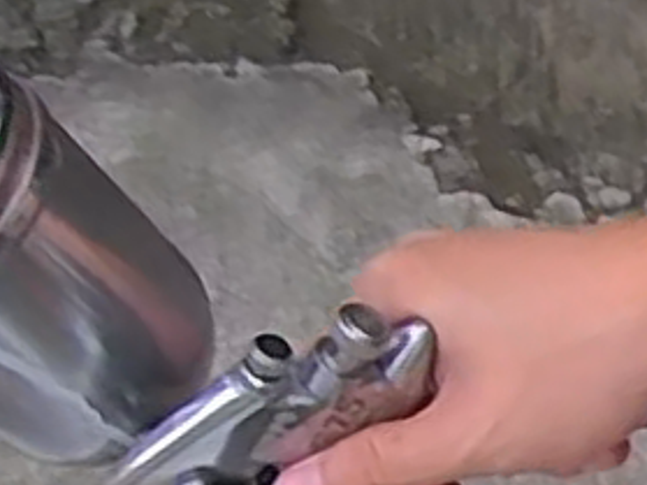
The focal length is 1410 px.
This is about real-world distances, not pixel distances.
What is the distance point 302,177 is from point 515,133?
9.53 inches

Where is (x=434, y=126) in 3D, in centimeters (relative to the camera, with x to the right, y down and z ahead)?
(12.0, -12.5, 152.0)

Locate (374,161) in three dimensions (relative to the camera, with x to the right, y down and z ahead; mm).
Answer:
(53, -85, 1473)

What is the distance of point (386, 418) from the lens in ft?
1.243

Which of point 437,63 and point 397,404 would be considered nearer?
point 397,404

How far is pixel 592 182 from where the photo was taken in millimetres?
1434

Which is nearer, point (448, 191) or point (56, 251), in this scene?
point (56, 251)

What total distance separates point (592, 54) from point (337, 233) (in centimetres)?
43.8

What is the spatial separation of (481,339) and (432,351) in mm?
15

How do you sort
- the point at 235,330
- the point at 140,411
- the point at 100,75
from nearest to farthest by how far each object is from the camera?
the point at 140,411 < the point at 235,330 < the point at 100,75

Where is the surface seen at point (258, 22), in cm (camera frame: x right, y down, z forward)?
(-7.6, -25.9, 167.8)

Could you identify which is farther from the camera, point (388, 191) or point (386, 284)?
point (388, 191)

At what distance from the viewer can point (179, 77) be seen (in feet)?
5.175

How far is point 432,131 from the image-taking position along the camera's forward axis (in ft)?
4.959

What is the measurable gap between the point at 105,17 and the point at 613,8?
2.003 ft

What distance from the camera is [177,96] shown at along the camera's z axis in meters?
1.550

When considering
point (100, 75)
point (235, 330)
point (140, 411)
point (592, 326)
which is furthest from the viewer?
point (100, 75)

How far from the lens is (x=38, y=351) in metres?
0.368

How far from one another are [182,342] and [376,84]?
1180 mm

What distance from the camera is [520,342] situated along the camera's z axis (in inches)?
14.12

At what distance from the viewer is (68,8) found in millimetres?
1696

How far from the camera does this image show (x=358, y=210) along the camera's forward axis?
56.01 inches

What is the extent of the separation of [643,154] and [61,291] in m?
1.174
